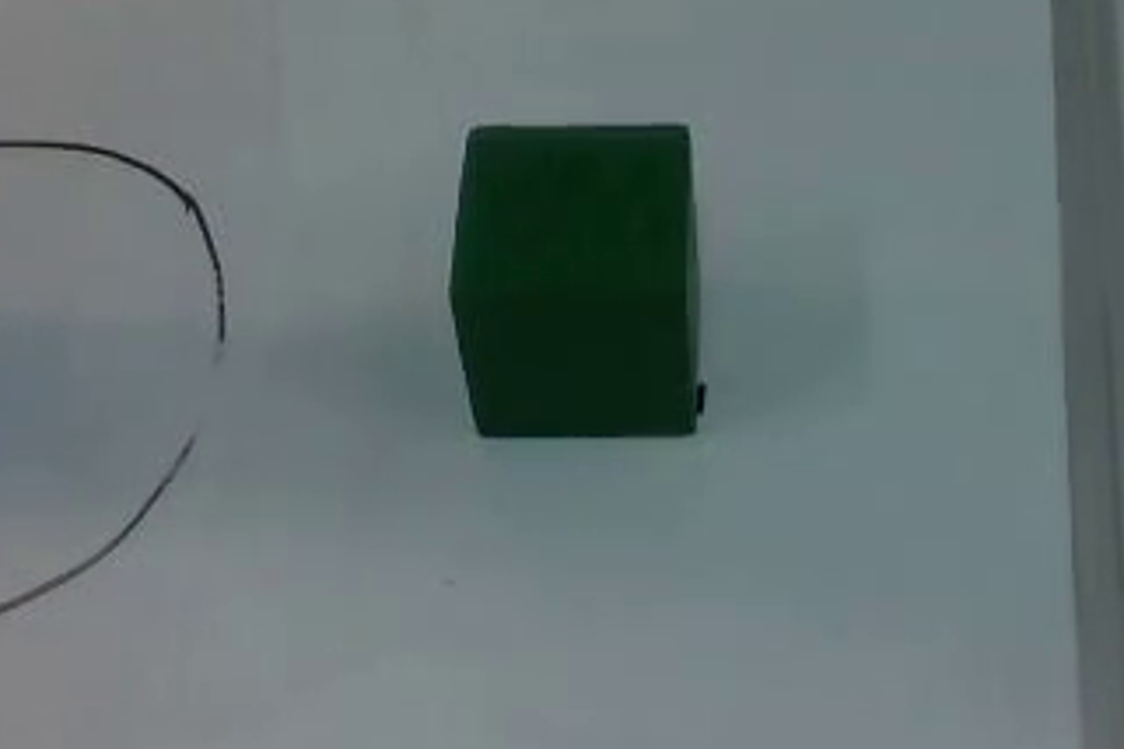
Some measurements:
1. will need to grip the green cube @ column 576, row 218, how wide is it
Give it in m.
0.049 m.
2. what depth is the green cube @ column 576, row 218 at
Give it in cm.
43.9 cm.
